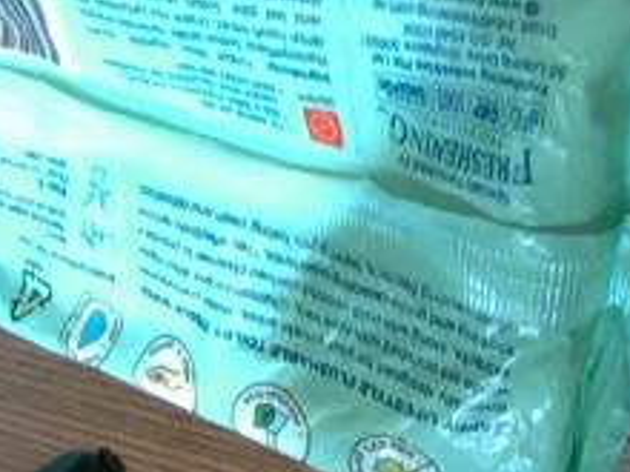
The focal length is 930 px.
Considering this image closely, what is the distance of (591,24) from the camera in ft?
0.296

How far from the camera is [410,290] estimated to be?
0.373ft

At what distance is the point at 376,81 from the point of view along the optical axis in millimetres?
105

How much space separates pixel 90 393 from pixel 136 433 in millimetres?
13

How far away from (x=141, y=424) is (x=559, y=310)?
118 millimetres

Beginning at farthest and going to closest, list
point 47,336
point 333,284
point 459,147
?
point 47,336 → point 333,284 → point 459,147

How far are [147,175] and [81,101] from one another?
18 mm

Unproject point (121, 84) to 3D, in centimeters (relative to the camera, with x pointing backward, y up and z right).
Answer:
(-13.4, 2.1, -2.6)

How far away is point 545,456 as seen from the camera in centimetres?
11.3

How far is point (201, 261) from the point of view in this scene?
0.132m

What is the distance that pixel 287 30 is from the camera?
108mm

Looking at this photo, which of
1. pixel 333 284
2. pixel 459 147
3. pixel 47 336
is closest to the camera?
pixel 459 147

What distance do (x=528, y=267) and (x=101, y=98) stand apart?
0.070 meters

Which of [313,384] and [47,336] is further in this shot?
[47,336]

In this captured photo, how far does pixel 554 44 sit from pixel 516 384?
41mm

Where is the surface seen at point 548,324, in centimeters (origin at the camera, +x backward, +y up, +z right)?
(-10.3, -1.0, 2.7)

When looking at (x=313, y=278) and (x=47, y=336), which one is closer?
(x=313, y=278)

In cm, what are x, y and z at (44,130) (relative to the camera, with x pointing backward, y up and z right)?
(-14.5, 1.6, -3.9)

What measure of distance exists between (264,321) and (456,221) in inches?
1.38

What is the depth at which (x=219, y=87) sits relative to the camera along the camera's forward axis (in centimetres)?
12.2

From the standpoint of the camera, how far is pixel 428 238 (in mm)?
109

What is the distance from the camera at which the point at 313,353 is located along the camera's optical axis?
12.5 cm

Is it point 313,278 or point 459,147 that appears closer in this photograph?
point 459,147
